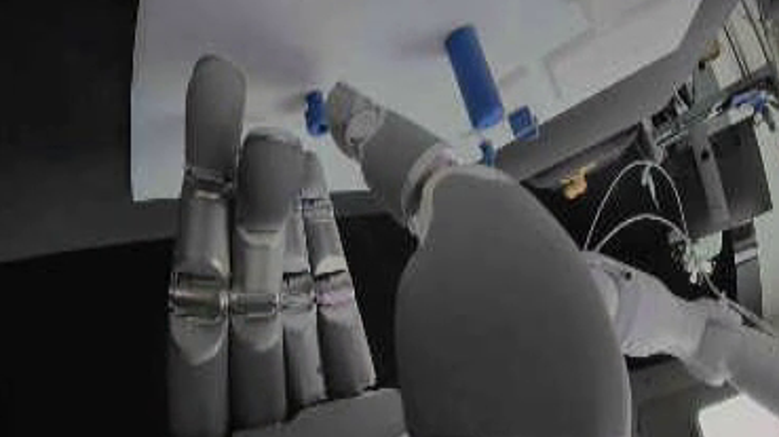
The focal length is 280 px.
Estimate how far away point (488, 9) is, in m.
0.119
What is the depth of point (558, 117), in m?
0.313
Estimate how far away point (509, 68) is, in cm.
17.6
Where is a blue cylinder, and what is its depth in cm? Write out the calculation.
Pixel: (463, 45)
Edge pixels: (458, 28), (491, 126)
Apparent size = √((491 - 458)² + (126 - 28)²) = 103 px
True size ≈ 4.1 cm
Depth = focal length × true size / apparent size = 280 × 4.1 / 103 = 11.1 cm
